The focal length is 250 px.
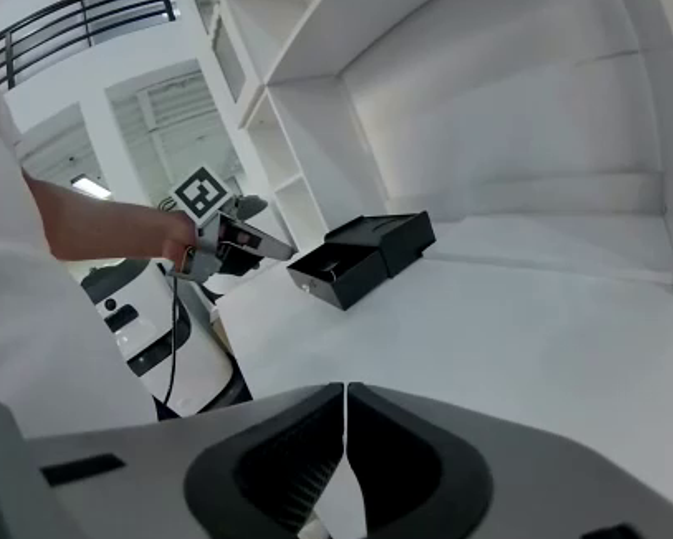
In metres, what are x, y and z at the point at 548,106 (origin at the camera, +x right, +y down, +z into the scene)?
(0.368, -0.289, 0.309)

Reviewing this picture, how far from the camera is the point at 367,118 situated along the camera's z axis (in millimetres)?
662

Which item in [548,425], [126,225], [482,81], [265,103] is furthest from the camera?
[265,103]

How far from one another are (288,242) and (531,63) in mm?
1259

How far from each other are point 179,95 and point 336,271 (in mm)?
3002

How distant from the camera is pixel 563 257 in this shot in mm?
270

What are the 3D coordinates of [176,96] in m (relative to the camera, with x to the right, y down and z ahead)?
(-1.750, -1.851, 2.149)

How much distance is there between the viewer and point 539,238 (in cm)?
33.3

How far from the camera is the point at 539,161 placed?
36.9 cm

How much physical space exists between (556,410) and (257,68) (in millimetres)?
820

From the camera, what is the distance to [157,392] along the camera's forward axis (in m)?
1.000

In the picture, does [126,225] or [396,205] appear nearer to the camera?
[126,225]

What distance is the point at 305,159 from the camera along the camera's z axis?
62.3 centimetres

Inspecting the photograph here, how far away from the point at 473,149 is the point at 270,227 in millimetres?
1023

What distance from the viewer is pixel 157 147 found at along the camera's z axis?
9.637 feet

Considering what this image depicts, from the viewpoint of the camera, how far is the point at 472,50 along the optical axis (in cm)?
35.6

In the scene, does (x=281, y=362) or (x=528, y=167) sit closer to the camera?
(x=281, y=362)

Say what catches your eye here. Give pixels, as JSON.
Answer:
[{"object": "box", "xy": [361, 253]}]
